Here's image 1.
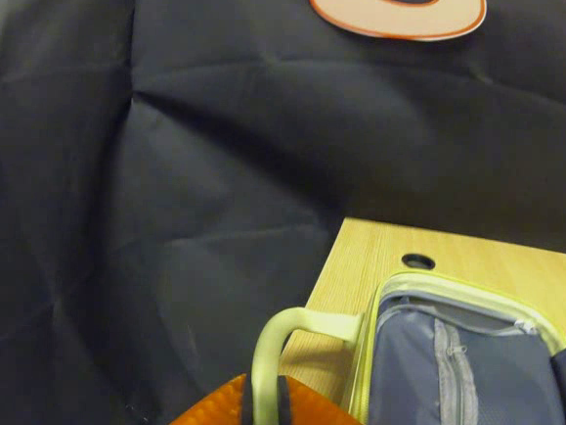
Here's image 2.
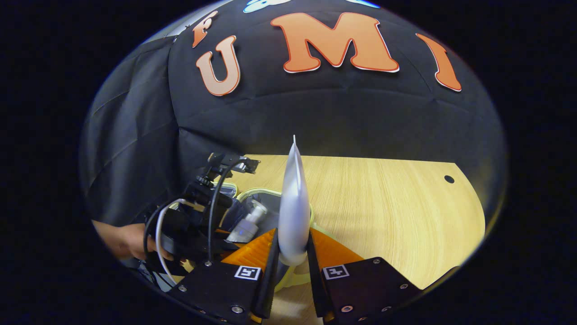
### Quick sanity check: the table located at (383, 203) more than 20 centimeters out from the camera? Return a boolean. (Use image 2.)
True

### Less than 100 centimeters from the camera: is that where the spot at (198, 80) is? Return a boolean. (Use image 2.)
True

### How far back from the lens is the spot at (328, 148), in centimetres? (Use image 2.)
Approximately 54.8 centimeters.

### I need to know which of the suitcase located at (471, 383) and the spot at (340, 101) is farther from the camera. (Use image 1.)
Farther: the spot at (340, 101)

